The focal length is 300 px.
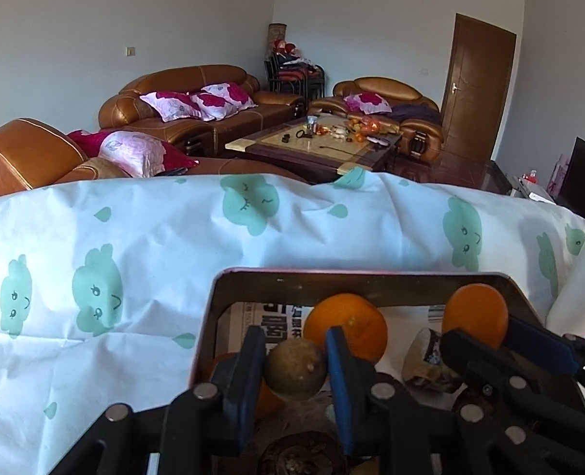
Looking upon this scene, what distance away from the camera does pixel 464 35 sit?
282.9 cm

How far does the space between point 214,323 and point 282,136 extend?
1.69 metres

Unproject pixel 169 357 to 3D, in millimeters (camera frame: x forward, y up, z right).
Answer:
(156, -71, -74)

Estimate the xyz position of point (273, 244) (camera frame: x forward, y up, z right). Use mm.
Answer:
(188, -5, -12)

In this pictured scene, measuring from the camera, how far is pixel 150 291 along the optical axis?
17.9 cm

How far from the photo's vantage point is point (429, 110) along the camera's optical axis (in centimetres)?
301.8

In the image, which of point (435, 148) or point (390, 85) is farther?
point (390, 85)

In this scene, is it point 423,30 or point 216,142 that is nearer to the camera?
point 216,142

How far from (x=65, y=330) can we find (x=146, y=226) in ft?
0.32

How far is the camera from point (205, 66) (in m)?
2.68

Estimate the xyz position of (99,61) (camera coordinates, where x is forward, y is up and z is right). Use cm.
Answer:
(174.7, 151.3, -159.5)

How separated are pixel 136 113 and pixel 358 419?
245.6 centimetres

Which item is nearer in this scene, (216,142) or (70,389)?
(70,389)

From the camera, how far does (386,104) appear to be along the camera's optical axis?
10.174 ft

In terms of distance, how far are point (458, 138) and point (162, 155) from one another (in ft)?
12.92

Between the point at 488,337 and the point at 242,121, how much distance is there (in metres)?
2.55

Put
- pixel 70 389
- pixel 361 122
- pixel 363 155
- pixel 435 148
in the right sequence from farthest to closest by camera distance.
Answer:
pixel 435 148, pixel 361 122, pixel 363 155, pixel 70 389

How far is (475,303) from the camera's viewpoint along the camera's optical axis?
0.402 ft

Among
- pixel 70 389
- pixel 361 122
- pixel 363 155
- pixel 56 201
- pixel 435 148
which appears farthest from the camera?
pixel 435 148

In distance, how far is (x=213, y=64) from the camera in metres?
2.78

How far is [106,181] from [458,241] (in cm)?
29.0

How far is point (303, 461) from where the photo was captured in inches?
3.68

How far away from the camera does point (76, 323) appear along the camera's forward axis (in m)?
0.16
